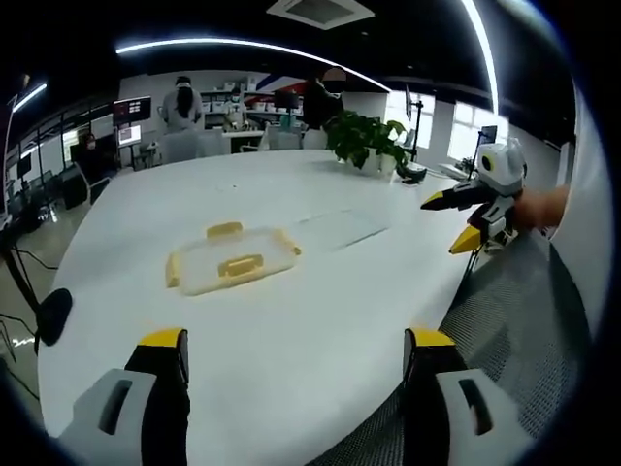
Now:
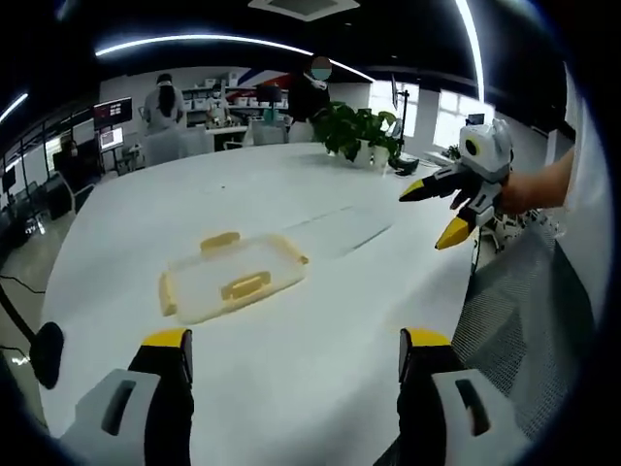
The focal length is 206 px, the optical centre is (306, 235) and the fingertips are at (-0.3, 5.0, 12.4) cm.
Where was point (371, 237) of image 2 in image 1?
[364, 236]
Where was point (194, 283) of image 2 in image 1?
[197, 263]
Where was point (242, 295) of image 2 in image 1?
[236, 274]
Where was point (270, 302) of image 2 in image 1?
[263, 283]
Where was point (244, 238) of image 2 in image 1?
[246, 229]
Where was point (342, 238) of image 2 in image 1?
[338, 235]
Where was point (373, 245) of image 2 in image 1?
[367, 243]
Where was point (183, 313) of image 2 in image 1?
[185, 286]
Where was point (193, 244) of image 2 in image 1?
[200, 230]
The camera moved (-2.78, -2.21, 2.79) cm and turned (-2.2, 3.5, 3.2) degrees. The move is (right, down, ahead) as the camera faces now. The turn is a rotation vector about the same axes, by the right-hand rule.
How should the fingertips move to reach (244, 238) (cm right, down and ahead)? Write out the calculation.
In image 1: (246, 229)
Lens distortion: small
With the camera's turn undone = (246, 229) rotated by (2.2, -3.5, -3.2) degrees = (232, 225)
Disparity in y = 225 - 238 = -13 px
Pixels from centre = 225 - 235 = -10 px
Depth = (focal length · move down - pixels from centre · move ahead) / disparity = (206 · (-2.21) - (-10) · 2.79) / (-13) = (-455.26 - (-27.9)) / (-13) = -427.36 / (-13) = 32.9 cm
Right of the camera ≈ -10.2 cm
Down from the camera ≈ 0.5 cm
Offset = (right, down, depth) - fingertips = (-10.2, 0.5, 32.9) - (-0.3, 5.0, 12.4) = (-9.9, -4.5, 20.5) cm
Is that point where the fingertips would close? no
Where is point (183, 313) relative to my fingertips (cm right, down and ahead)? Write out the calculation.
In image 1: (185, 286)
Lens distortion: too large to triangulate
Estimated depth ≈ 19.5 cm
Right of the camera ≈ -14.1 cm
Down from the camera ≈ 9.0 cm
Offset = (right, down, depth) - fingertips = (-14.1, 9.0, 19.5) - (-0.3, 5.0, 12.4) = (-13.8, 4.0, 7.1) cm
Is that point where the fingertips would close? no
